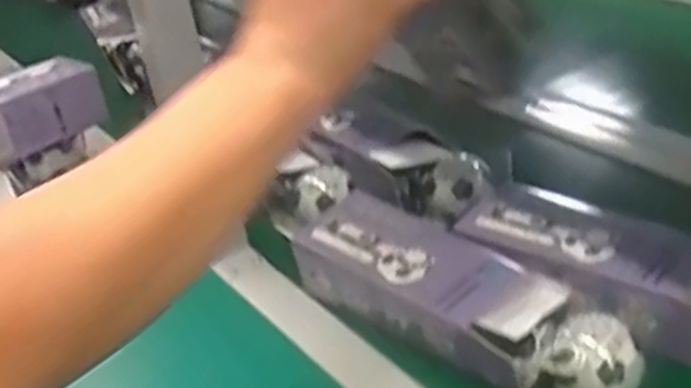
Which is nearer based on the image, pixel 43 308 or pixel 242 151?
pixel 43 308

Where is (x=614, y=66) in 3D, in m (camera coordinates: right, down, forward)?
(0.386, -0.183, 1.189)

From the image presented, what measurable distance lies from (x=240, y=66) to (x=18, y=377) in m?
0.200

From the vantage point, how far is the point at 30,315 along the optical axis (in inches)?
16.53

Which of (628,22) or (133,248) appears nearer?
(133,248)

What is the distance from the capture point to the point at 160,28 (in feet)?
2.539

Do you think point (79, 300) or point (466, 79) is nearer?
point (79, 300)

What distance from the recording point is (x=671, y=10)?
3.833 ft

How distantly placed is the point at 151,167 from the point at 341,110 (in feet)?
1.493

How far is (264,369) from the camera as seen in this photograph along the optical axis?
663 mm

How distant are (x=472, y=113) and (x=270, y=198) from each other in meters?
0.317

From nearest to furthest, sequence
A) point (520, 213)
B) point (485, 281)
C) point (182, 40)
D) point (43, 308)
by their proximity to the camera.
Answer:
point (43, 308)
point (485, 281)
point (520, 213)
point (182, 40)

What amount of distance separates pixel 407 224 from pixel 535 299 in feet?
0.516

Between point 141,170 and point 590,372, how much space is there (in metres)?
0.307

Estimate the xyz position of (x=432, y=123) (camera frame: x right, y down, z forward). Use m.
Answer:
(0.103, -0.083, 0.988)

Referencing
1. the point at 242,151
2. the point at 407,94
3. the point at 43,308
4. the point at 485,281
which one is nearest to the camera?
the point at 43,308

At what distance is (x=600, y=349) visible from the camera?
0.546 meters

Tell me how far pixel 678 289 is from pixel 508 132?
52.6 centimetres

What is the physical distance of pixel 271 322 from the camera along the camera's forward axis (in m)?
0.669

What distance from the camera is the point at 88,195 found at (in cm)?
43.7

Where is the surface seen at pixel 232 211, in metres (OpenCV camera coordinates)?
(-0.064, 0.010, 0.488)

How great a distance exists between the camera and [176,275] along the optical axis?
47.4cm

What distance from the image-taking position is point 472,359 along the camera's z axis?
61.2 centimetres
